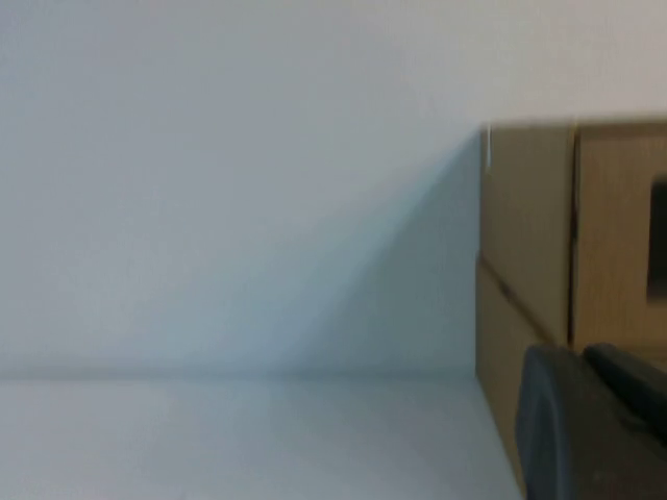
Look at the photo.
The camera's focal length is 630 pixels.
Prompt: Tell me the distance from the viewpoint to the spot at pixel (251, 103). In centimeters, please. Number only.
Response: 51.2

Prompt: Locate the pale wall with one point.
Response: (262, 156)

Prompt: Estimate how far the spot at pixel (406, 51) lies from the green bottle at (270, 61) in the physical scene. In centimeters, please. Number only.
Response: Not found

